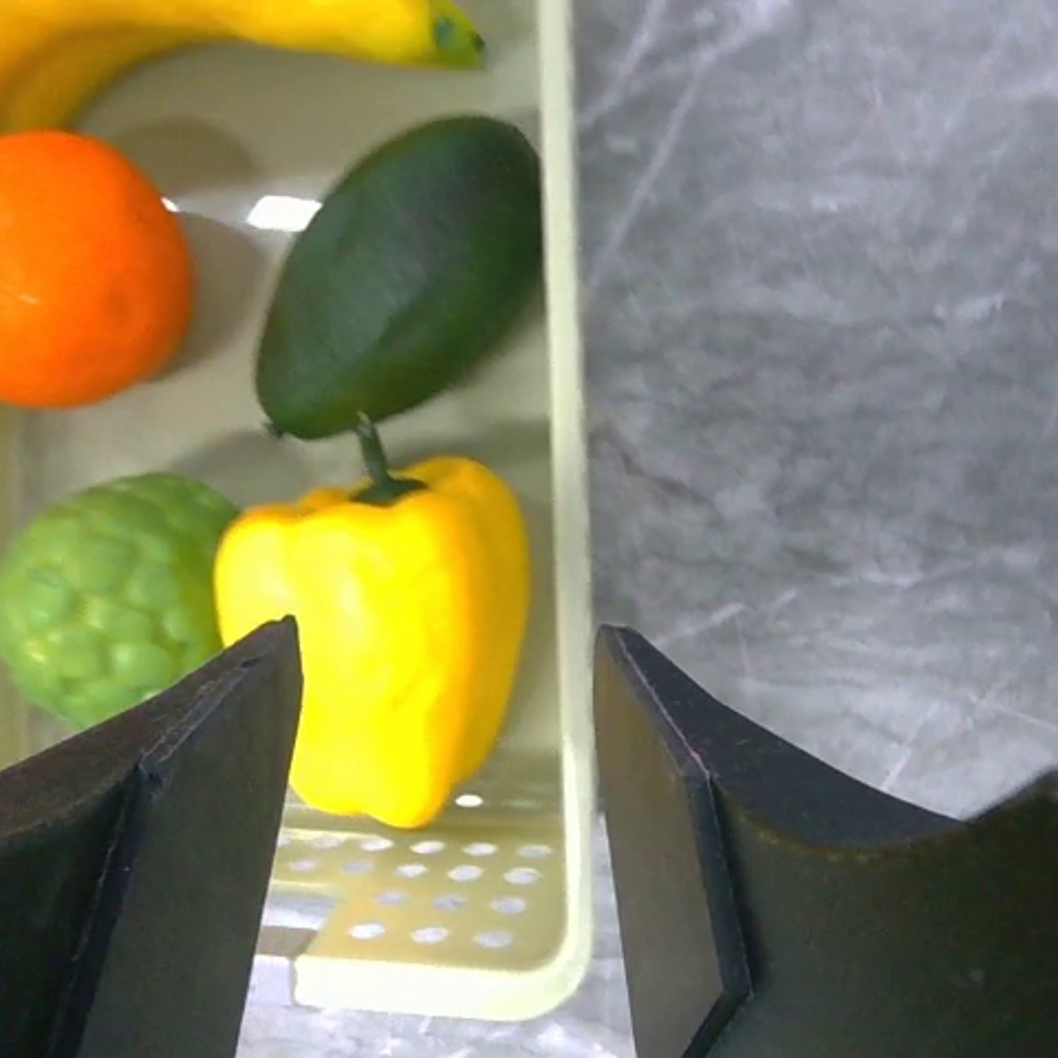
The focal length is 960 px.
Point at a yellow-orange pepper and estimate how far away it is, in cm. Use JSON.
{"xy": [393, 560], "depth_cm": 21.3}
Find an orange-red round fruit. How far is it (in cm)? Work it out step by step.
Pixel: (42, 247)
Opposite edges: (45, 131), (45, 406)
Size in pixels = 406 - 131 = 275 px
Real size ≈ 7.2 cm
Distance from the camera = focal length × real size / size in pixels = 960 × 7.2 / 275 = 25.1 cm
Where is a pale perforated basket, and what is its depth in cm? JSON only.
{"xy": [430, 920], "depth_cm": 21.8}
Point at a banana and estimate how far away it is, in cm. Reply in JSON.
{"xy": [3, 65], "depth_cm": 25.9}
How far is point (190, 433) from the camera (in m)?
0.30
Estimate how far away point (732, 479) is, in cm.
26.5
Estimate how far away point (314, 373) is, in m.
0.24
